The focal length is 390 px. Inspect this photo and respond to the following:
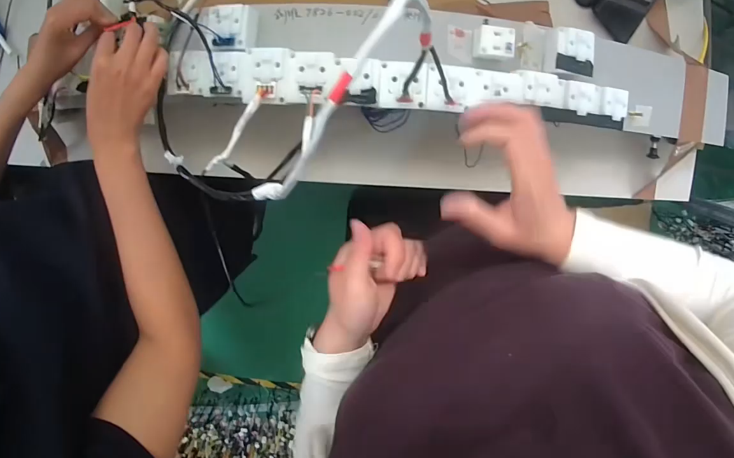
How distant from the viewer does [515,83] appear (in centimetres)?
34.6

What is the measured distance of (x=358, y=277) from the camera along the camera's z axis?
32.5cm

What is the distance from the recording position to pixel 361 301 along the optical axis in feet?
1.080

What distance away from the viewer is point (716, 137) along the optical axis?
1.261 feet

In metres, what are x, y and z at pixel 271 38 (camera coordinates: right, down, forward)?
(-0.110, -0.199, 0.377)

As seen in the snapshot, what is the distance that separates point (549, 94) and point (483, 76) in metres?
0.072

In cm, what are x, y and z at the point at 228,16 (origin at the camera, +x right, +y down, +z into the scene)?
(-14.5, -20.1, 32.7)

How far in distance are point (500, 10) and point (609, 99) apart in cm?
19.7

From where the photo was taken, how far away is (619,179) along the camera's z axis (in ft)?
1.577

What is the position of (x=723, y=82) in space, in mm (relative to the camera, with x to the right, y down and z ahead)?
(512, -202, 358)

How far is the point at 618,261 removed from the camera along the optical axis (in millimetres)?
293

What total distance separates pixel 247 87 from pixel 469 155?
0.880 feet

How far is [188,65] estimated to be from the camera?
1.127 feet

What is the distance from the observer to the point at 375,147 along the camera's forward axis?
46.6 cm

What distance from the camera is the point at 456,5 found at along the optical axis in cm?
41.8
